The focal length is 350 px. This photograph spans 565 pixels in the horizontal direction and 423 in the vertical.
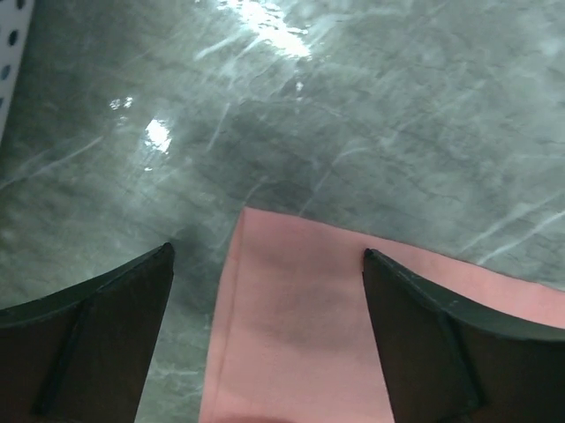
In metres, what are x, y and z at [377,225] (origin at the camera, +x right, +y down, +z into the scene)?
(0.042, 0.005, 0.151)

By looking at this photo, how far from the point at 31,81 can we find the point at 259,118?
0.086m

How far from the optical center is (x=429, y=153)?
5.53 inches

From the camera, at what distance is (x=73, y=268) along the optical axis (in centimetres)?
15.4

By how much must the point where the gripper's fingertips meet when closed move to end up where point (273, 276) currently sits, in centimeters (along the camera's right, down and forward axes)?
(0.2, 1.1, 0.8)

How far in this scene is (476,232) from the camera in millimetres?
153

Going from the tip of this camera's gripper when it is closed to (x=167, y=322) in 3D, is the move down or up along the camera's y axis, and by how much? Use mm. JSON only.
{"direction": "down", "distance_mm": 34}

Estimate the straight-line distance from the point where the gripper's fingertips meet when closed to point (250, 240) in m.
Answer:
0.010

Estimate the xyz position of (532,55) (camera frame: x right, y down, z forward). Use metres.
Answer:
(0.095, -0.060, 0.129)

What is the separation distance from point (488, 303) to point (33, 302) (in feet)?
0.598

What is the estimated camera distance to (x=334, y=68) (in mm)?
129

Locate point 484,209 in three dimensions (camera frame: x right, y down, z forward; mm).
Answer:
(88, -2, 149)

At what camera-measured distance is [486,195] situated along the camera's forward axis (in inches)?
5.79

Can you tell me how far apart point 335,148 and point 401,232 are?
4.8 cm

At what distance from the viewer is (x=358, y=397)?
18.4 centimetres

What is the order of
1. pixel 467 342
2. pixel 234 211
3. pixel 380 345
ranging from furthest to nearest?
1. pixel 234 211
2. pixel 380 345
3. pixel 467 342

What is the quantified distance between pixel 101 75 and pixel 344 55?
0.091 meters

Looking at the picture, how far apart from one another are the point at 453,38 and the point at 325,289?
0.375 feet

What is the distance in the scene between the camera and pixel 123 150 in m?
0.137

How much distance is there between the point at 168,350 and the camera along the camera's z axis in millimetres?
170

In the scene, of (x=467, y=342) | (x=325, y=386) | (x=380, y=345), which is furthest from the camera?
(x=325, y=386)

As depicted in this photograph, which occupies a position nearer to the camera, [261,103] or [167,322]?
[261,103]

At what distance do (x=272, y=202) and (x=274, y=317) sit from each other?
58 mm

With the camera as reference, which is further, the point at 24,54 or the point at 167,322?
the point at 167,322

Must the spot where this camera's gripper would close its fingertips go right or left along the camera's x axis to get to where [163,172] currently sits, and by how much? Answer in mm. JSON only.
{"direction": "left", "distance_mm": 42}

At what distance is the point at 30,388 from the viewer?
67 mm
